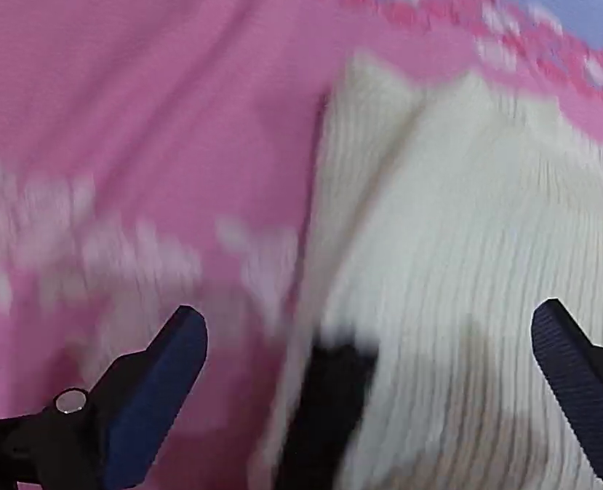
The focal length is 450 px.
Say how much deeper point (437, 20) sits than the pink floral blanket located at (4, 71). (Unit: cm) Just the number.
=> 9.4
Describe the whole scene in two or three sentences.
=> A cream ribbed knit item with a black patch lies on pink fabric with a pale pattern. Two dark gripper fingers reach in from the lower left and the right edge. The picture is somewhat blurry.
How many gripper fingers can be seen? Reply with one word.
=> Two
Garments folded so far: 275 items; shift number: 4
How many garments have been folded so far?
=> So far, 275 items have been folded.
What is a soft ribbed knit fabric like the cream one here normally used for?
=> Keeping someone warm
